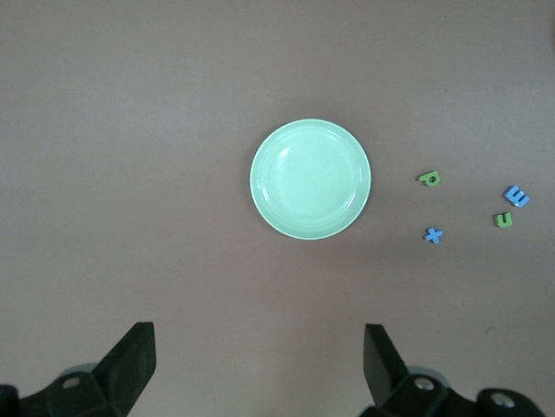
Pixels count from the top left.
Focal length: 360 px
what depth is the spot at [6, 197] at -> I'd estimate 63.8 centimeters.
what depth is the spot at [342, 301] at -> I'd estimate 64.8 centimeters.
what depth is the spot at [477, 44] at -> I'd estimate 57.1 centimeters.
